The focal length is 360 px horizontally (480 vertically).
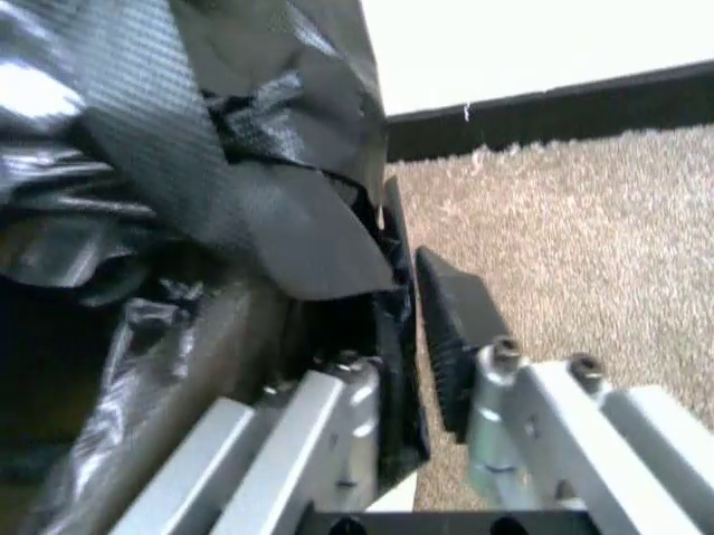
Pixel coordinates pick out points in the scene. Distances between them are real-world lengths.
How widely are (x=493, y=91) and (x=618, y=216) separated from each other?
156mm

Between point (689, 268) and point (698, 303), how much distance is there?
0.026m

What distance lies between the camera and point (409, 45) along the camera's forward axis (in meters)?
0.381

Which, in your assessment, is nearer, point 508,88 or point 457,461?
point 457,461

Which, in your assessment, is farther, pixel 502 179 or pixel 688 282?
pixel 502 179

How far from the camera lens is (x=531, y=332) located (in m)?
0.324

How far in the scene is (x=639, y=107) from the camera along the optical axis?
366 mm

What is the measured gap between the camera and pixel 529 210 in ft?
1.248

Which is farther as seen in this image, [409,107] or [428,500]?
[409,107]

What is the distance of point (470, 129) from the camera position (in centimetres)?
42.1

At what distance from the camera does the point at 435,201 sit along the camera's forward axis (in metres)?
0.424

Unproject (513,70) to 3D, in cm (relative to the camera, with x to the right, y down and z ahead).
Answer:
(16.2, -15.3, 37.6)

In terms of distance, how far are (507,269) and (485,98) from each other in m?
0.148

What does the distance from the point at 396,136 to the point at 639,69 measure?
24.7 centimetres

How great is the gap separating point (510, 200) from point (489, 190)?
24 millimetres

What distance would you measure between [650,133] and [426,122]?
0.757ft

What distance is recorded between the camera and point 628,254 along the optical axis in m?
0.329

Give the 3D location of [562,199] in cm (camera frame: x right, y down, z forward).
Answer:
(21.2, -5.3, 37.4)

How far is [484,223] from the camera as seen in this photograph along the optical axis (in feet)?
1.279

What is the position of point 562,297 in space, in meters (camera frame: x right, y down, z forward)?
(0.187, 0.021, 0.329)

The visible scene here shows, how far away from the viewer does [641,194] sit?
349mm
